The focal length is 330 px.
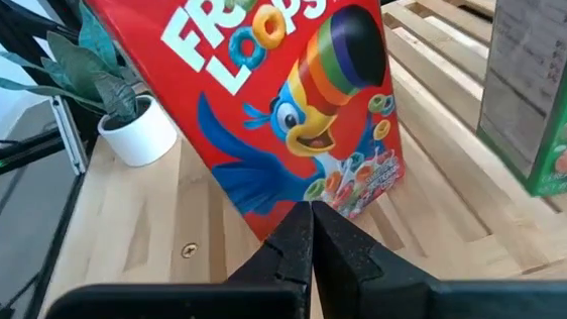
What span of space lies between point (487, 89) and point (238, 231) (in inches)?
5.03

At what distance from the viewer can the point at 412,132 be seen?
176mm

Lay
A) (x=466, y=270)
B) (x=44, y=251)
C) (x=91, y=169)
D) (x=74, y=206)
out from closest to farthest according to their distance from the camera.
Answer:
(x=466, y=270) → (x=44, y=251) → (x=74, y=206) → (x=91, y=169)

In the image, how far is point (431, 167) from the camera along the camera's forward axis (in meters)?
0.16

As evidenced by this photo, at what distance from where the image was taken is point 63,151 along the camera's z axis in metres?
0.66

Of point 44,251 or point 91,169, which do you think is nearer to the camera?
point 44,251

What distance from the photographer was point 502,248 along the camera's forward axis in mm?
121

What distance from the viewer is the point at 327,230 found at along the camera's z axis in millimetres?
82

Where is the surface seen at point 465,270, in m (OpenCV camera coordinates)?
(0.066, 0.040, 0.119)

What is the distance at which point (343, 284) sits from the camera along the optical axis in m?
0.07

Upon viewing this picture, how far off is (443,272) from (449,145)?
6.8cm

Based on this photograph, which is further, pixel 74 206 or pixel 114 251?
pixel 74 206

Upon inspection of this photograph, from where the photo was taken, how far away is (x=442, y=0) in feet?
0.91

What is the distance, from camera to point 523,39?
0.10m

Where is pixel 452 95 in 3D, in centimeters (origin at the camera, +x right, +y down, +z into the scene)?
(9.7, -3.7, 18.8)

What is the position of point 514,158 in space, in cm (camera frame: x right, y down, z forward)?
(9.3, 0.0, 13.2)

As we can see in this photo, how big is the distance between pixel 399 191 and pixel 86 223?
1.546 ft

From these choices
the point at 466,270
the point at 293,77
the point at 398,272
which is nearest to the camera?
the point at 398,272

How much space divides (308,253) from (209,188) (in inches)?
5.18

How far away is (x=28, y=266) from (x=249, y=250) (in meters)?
0.45

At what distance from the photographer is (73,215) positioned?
49.4 centimetres

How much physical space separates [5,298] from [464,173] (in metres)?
0.53

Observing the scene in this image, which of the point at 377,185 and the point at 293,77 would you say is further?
the point at 377,185
